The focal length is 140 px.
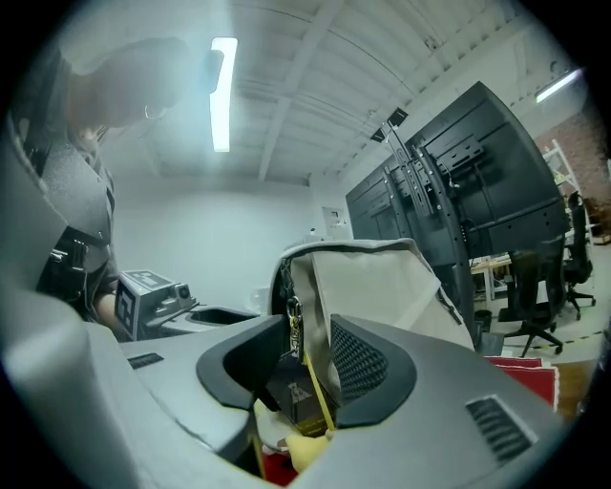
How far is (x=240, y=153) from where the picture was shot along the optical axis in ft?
6.664

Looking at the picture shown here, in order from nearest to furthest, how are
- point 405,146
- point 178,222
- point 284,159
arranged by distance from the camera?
point 405,146, point 178,222, point 284,159

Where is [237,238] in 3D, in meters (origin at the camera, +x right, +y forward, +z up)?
(-1.025, 2.059, 0.091)

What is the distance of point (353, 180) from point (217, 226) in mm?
2755

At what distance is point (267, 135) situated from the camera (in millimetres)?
1697

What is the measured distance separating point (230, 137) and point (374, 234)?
90.98 inches

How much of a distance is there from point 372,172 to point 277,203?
179.9cm

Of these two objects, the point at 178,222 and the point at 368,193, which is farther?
the point at 178,222

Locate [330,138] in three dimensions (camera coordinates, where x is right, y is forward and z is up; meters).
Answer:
(0.420, 2.058, 1.737)

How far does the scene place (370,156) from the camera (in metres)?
2.231

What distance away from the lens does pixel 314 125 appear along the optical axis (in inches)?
70.34

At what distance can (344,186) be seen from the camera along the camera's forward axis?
3.040 meters

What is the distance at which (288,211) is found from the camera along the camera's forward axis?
8.204ft

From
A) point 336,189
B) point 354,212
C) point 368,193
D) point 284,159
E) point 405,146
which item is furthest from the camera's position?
point 336,189

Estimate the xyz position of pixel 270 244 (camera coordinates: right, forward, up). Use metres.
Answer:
(-0.541, 2.220, -0.011)

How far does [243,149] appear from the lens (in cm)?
197.8

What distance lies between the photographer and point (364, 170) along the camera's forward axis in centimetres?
263.1

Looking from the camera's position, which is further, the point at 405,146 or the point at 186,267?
the point at 186,267

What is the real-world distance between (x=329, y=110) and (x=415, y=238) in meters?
2.032

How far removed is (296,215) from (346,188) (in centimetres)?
141.1

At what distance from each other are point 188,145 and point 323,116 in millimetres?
2053

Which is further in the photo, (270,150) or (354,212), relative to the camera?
(270,150)

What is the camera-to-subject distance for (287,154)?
89.64 inches
